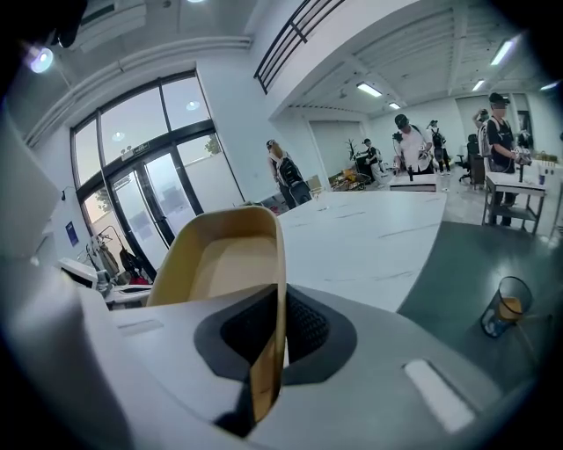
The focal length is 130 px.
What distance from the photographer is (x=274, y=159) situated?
6.362ft

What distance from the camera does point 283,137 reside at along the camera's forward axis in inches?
111.54

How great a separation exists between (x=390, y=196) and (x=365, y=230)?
27.1 centimetres

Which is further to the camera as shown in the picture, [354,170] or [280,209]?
[354,170]

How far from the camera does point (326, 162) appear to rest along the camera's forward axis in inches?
141.21

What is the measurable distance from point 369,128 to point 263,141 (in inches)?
196.46

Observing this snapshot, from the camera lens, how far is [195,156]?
7.583 feet

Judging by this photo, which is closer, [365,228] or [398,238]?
[398,238]

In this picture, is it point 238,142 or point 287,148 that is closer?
point 238,142

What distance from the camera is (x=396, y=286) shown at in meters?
0.160

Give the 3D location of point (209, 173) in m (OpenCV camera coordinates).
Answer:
(-1.513, -1.026, 2.495)

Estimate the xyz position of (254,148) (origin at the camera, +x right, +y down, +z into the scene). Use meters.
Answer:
(-0.585, -1.587, 2.587)

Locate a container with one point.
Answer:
[233, 259]

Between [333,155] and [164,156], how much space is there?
435.5 cm

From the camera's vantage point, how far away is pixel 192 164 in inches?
90.81

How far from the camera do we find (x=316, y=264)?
0.295 m

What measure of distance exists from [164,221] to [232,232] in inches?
116.24

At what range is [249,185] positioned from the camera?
2.671 meters
